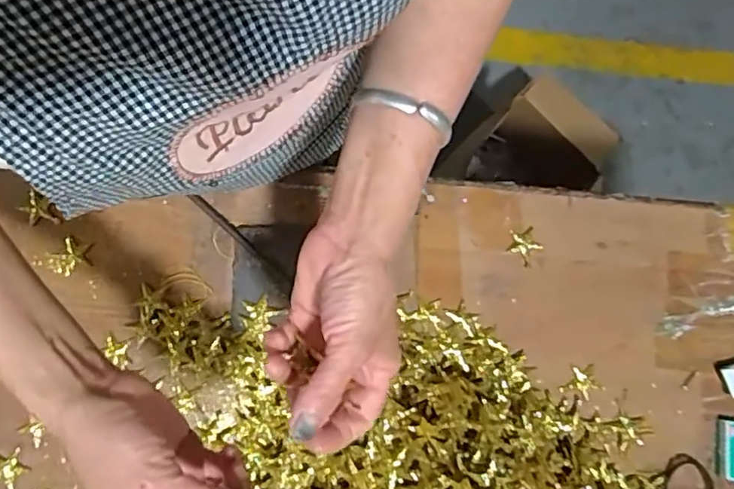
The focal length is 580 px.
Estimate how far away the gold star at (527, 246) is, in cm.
57.1
